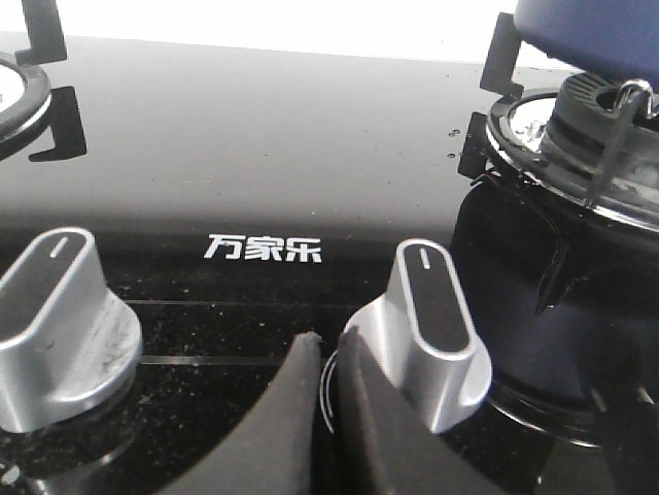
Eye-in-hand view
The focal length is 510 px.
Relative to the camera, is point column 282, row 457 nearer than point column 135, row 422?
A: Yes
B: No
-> A
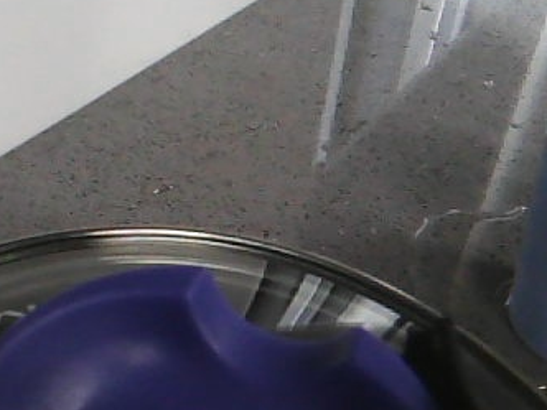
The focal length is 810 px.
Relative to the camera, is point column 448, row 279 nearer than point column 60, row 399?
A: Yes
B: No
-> B
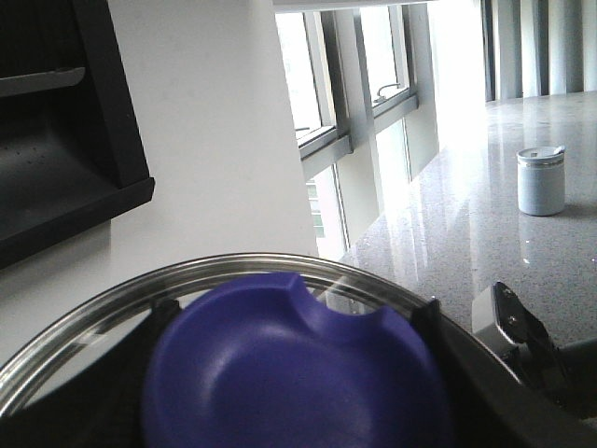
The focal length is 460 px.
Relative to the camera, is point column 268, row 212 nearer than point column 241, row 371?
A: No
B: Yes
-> A
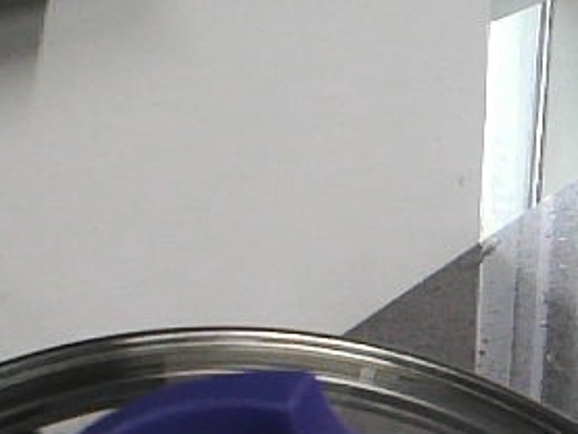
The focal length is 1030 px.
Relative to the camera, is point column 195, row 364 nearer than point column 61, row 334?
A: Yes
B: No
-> A
